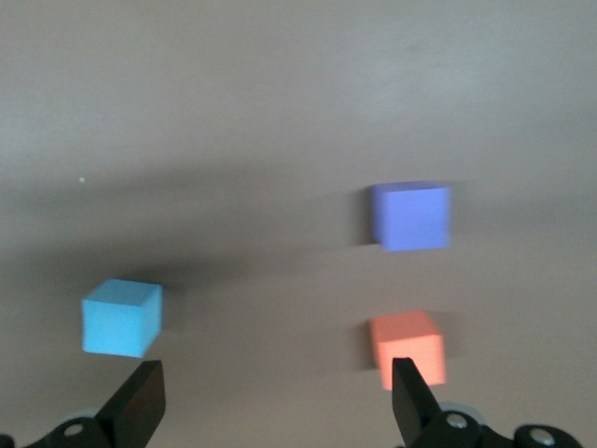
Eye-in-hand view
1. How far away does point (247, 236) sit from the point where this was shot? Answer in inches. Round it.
17 in
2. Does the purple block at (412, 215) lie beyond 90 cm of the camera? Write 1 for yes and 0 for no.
0
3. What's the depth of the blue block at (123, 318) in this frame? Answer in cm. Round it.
41 cm
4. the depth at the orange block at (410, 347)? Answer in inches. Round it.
16 in
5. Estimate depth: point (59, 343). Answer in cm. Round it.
48 cm
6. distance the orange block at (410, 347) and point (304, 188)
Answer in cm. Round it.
21 cm
